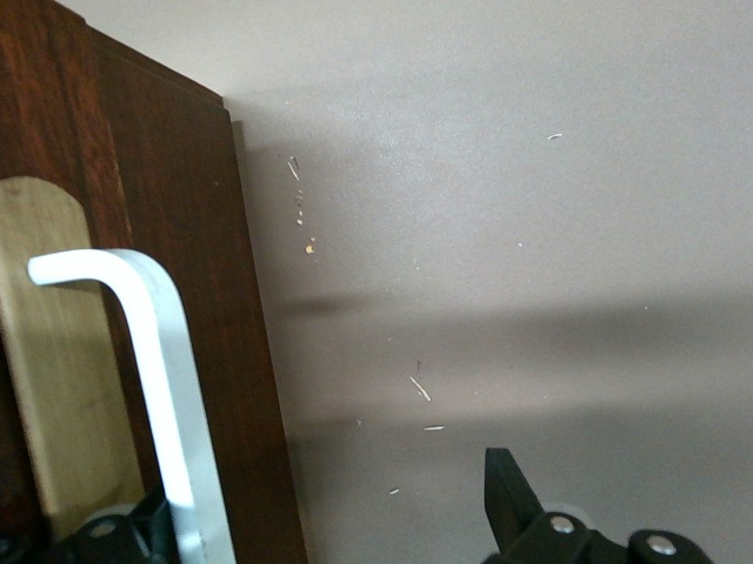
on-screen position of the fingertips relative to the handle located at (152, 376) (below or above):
below
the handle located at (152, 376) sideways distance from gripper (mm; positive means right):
-46
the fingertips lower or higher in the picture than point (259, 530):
higher
